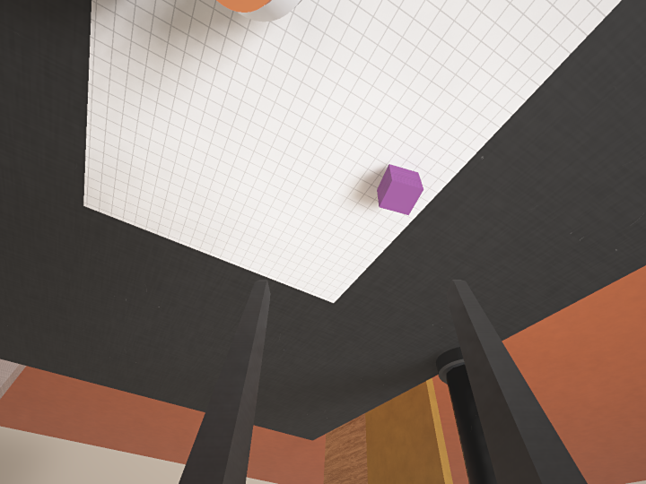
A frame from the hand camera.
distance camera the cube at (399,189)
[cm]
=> Approximately 26.4 cm.
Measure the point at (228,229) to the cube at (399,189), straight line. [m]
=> Approximately 0.183 m.
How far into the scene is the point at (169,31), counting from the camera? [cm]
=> Approximately 22.4 cm.
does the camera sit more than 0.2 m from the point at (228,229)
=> Yes.
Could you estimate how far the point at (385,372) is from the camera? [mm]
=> Approximately 531 mm.
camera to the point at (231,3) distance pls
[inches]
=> Approximately 4.7 in.
